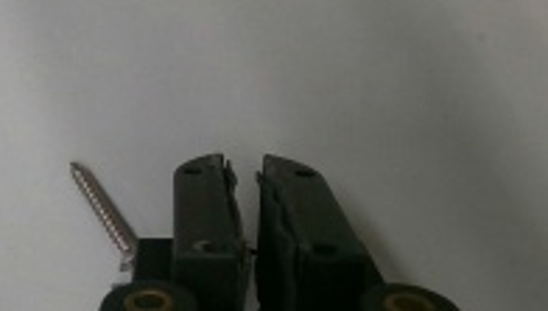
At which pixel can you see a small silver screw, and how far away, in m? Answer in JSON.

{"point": [99, 211], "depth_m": 0.12}

